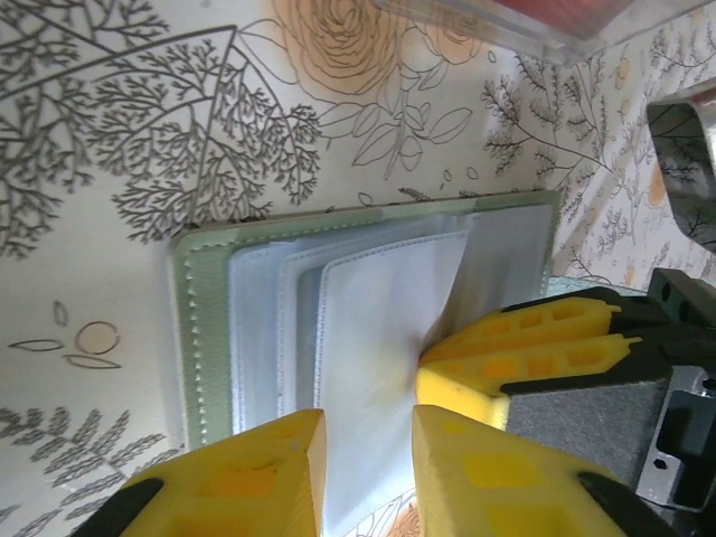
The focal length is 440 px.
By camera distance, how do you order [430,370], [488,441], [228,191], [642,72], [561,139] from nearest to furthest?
[488,441] → [228,191] → [430,370] → [561,139] → [642,72]

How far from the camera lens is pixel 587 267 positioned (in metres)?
0.24

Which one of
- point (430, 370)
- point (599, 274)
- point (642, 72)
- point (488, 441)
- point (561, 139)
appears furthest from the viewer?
point (599, 274)

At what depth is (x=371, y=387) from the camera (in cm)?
13.6

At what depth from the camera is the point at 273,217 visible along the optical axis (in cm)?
10.4

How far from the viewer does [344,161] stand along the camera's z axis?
4.46 inches

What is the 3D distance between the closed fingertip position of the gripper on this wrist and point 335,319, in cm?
3.4

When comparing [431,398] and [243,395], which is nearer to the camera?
[243,395]

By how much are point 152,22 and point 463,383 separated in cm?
11.2

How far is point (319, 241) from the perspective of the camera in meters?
0.11

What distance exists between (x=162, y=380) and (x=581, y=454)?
0.344ft

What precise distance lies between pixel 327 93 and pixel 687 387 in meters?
0.11

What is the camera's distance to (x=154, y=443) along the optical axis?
0.330 feet

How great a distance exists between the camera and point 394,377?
0.464ft

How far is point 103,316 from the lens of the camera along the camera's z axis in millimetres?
86

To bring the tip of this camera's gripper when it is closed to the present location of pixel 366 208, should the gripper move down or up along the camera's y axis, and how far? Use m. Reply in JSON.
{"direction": "up", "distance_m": 0.051}

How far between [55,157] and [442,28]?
0.335 feet

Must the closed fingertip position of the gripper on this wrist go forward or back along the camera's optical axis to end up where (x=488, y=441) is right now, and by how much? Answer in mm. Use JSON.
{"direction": "back", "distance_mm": 20}

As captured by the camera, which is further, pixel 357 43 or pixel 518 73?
pixel 518 73

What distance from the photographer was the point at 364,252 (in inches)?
4.77

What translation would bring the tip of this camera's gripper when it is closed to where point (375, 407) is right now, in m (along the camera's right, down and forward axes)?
(0.003, 0.010, 0.046)

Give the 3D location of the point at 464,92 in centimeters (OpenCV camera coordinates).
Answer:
(3.2, -5.5, 13.5)

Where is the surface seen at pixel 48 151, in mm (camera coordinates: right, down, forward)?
(-53, -20, 73)

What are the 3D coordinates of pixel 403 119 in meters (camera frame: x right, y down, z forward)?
(0.012, -0.042, 0.122)

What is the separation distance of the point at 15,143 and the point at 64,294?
0.089 ft

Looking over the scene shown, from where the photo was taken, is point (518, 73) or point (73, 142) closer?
point (73, 142)
